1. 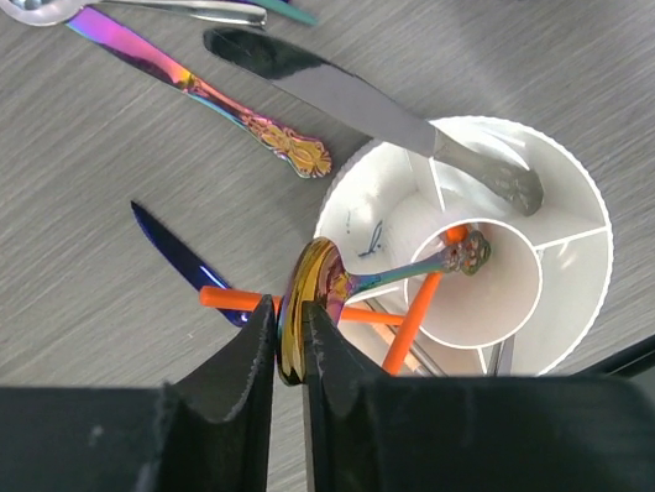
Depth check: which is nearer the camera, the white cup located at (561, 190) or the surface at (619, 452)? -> surface at (619, 452)
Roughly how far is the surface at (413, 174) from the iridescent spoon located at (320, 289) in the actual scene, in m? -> 0.158
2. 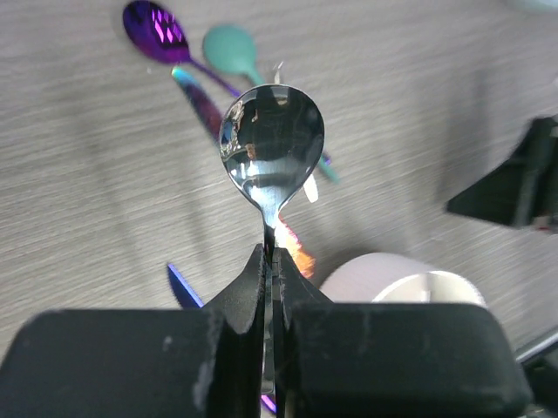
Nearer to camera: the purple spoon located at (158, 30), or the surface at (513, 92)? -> purple spoon located at (158, 30)
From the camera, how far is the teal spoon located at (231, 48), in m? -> 0.290
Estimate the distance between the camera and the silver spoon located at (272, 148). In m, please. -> 0.125
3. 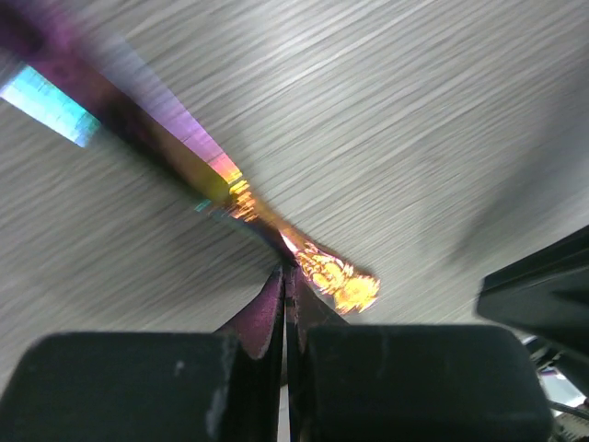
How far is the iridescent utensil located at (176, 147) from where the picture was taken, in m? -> 0.101
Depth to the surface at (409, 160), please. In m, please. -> 0.140
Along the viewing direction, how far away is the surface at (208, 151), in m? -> 0.105
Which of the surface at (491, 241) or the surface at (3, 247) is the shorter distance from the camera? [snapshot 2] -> surface at (3, 247)
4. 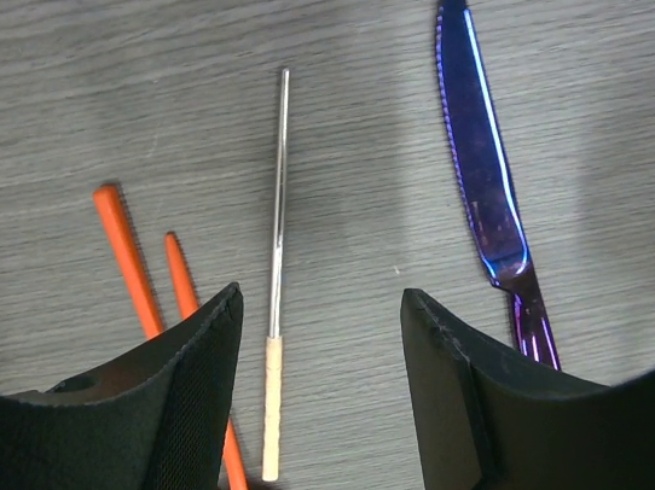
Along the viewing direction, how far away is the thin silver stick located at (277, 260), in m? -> 0.185
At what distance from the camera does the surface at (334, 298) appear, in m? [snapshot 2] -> 0.305
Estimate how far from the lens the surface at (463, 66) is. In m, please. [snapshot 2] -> 0.380
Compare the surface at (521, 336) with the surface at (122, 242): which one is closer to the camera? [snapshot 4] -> surface at (122, 242)
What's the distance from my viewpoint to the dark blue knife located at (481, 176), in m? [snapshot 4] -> 0.173
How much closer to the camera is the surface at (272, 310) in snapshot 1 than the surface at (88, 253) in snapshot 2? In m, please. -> 0.146
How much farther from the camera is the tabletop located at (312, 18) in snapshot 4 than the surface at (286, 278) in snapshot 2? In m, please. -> 0.046
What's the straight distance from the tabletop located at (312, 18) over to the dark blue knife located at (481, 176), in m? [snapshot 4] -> 0.081
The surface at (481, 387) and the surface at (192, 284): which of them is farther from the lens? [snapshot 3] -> surface at (192, 284)
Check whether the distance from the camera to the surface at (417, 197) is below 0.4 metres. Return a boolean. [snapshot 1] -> true
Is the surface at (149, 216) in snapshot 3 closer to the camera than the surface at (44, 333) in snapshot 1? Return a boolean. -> true
